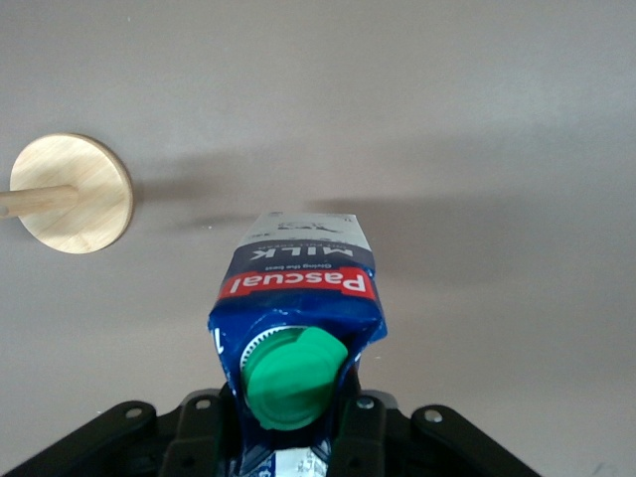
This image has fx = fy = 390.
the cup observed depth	Not found.
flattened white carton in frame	No.
distance from camera to the point at <278, 198>	39.6cm.
Euclidean the carton near <298, 282>–the point at <416, 366>	34.2cm.
